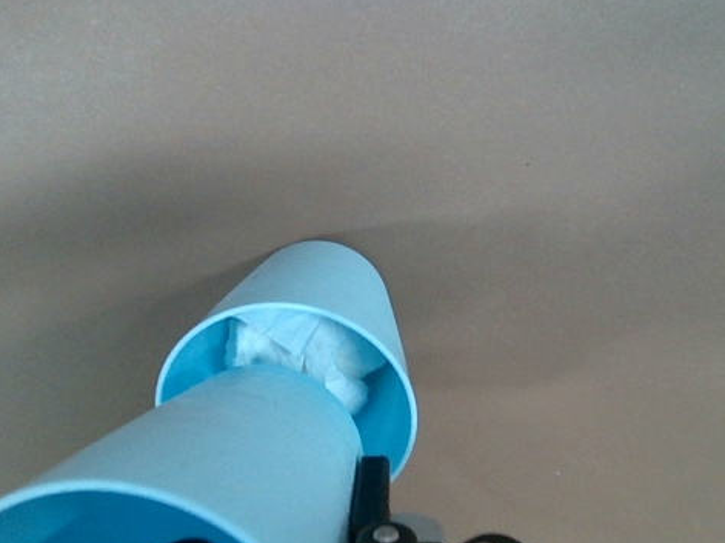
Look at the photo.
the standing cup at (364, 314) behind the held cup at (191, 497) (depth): 3.0 inches
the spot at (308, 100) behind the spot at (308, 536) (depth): 4.2 inches
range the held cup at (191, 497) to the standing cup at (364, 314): 3.4 inches
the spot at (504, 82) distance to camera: 8.3 inches
